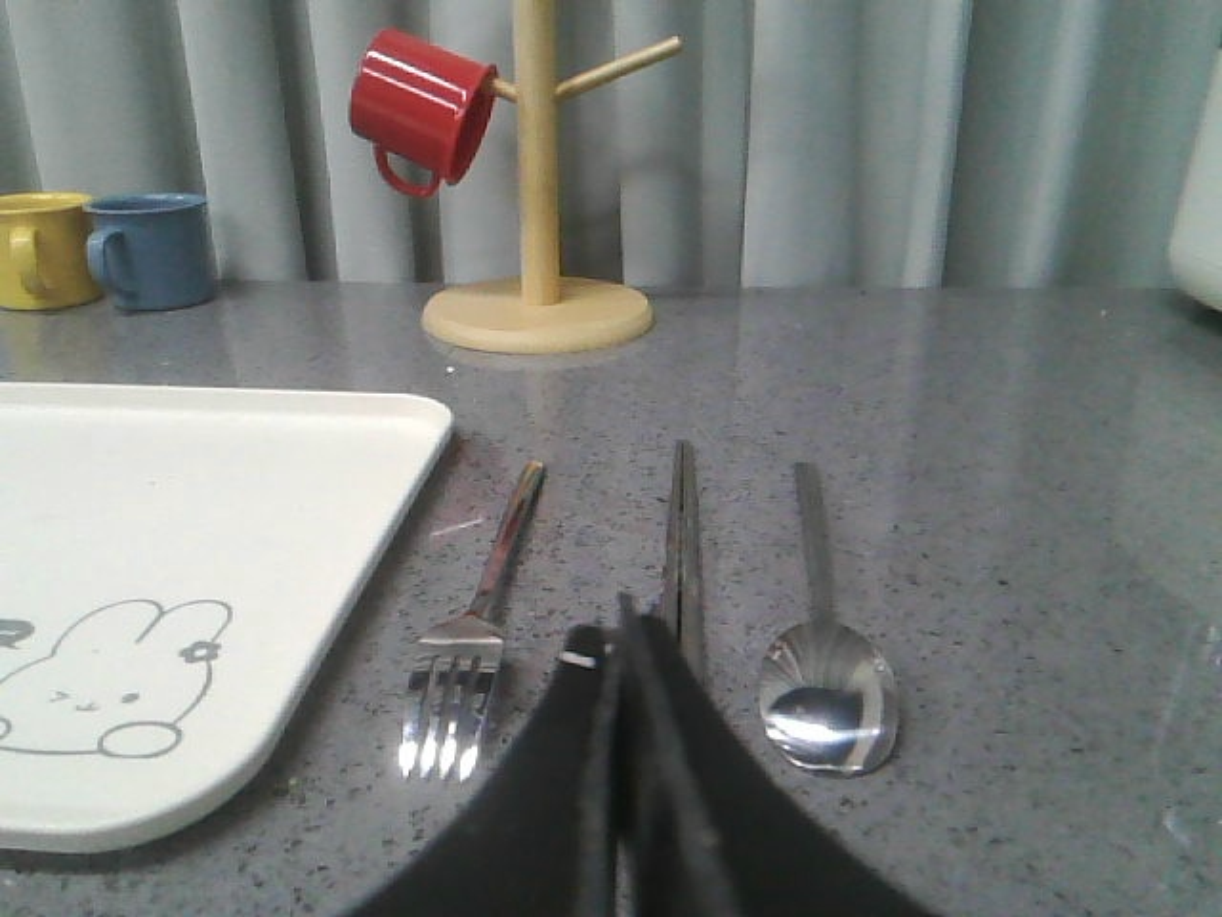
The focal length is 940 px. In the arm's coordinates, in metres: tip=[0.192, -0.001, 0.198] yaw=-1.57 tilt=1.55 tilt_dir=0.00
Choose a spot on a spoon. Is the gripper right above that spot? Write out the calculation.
Spoon: pixel (823, 658)
Where the gripper would land: below the image
Gap right in the image ≈ 0.055 m
Gap up in the image ≈ 0.131 m
Image right, in the arm's axes = (cos(yaw), sin(yaw)) = (cos(-1.57), sin(-1.57)) = (0.001, -1.000)
Image up, in the arm's axes = (-sin(yaw), cos(yaw)) = (1.000, 0.001)
Move = gap right × image right + gap up × image up = 0.055 × (0.001, -1.000) + 0.131 × (1.000, 0.001) = (0.131, -0.055) m
Target = tip + move = (0.192, -0.001) + (0.131, -0.055) = (0.323, -0.056) m
Length of the move = √(0.131² + (-0.055)²) = 0.142 m
Lined up (within 0.02 m)? 0.142 ≥ 0.02, so no
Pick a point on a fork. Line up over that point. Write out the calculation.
Fork: pixel (478, 623)
Where the gripper would land: below the image
Gap right in the image ≈ -0.044 m
Gap up in the image ≈ 0.136 m
Image right, in the arm's axes = (cos(yaw), sin(yaw)) = (cos(-1.57), sin(-1.57)) = (0.001, -1.000)
Image up, in the arm's axes = (-sin(yaw), cos(yaw)) = (1.000, 0.001)
Move = gap right × image right + gap up × image up = -0.044 × (0.001, -1.000) + 0.136 × (1.000, 0.001) = (0.136, 0.044) m
Target = tip + move = (0.192, -0.001) + (0.136, 0.044) = (0.328, 0.043) m
Length of the move = √(0.136² + 0.044²) = 0.143 m
Lined up already (within 0.02 m)? 0.143 ≥ 0.02, so no
